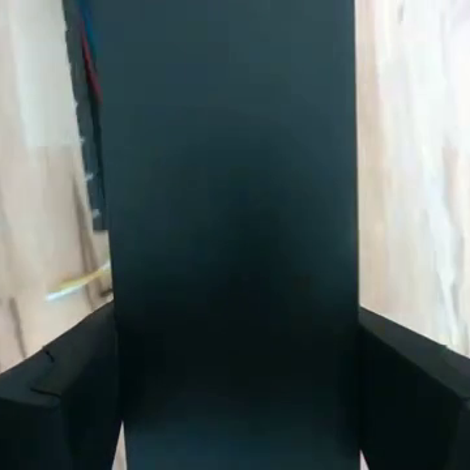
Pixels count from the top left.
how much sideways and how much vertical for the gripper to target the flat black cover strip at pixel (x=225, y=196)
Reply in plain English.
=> Needs 0.4 centimeters left and 3.5 centimeters up to point at the flat black cover strip at pixel (x=225, y=196).
